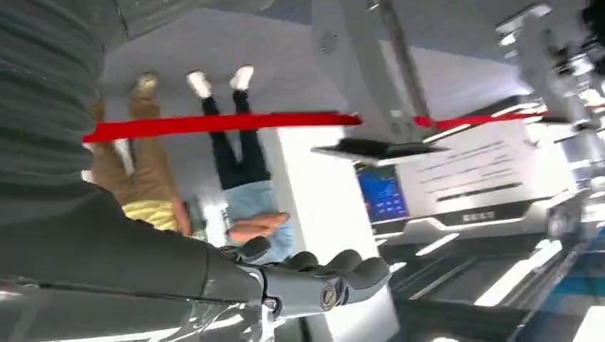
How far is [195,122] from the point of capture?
0.868 meters

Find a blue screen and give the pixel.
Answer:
(383, 192)

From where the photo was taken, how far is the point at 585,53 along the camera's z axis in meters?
1.459

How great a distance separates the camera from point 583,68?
4.898ft

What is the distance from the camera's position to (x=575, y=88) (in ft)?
4.936

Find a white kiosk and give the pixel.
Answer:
(329, 214)

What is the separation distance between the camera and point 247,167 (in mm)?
2223

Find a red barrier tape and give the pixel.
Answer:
(215, 125)
